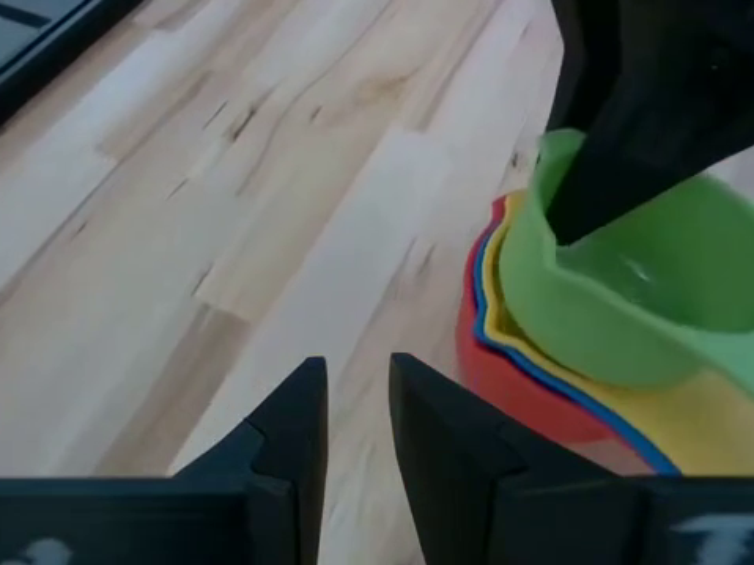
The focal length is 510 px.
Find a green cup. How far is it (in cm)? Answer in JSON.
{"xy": [613, 323], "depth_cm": 14.0}
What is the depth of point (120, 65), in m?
0.353
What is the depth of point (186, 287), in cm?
25.4
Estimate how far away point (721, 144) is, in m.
0.136
